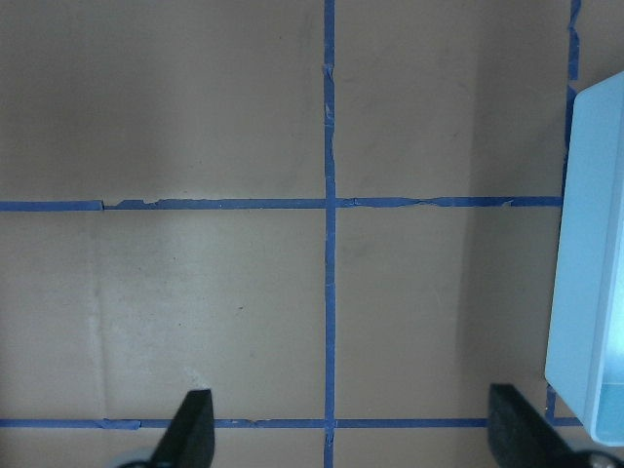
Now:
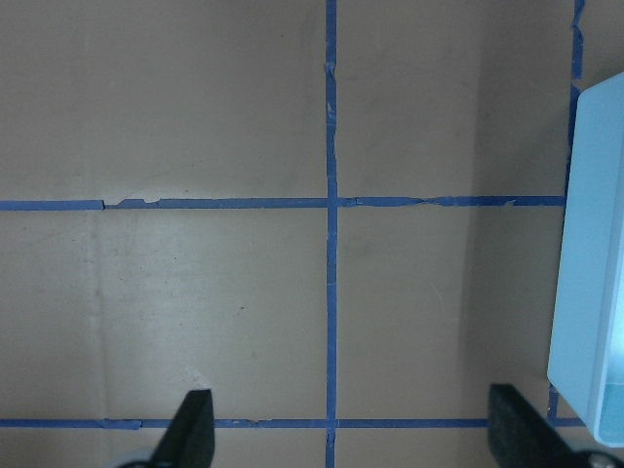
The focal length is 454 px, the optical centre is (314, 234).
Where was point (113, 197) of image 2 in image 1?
[112, 198]
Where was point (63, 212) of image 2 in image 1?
[63, 212]
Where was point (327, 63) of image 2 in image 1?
[325, 65]
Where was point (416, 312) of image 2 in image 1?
[414, 312]
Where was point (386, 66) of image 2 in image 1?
[384, 68]
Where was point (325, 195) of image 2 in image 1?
[323, 196]
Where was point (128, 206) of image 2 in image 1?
[127, 207]
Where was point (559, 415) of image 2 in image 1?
[556, 415]
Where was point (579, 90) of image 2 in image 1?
[576, 91]
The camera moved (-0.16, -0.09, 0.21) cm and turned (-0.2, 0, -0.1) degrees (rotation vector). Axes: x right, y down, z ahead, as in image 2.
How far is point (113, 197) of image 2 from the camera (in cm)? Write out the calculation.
Same point in image 1: (112, 198)
Lens distortion: small
With the camera's turn undone = (112, 198) rotated by (0.2, 0, 0.1) degrees = (112, 196)
Disparity in x = 112 − 113 = -1 px, too small to triangulate
Depth ≈ 45.5 cm
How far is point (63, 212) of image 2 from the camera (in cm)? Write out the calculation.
Same point in image 1: (63, 212)
Lens distortion: small
With the camera's turn undone = (63, 212) rotated by (0.2, 0, 0.1) degrees = (63, 210)
Disparity in y = 210 − 212 = -2 px, too small to triangulate
Depth ≈ 45.8 cm
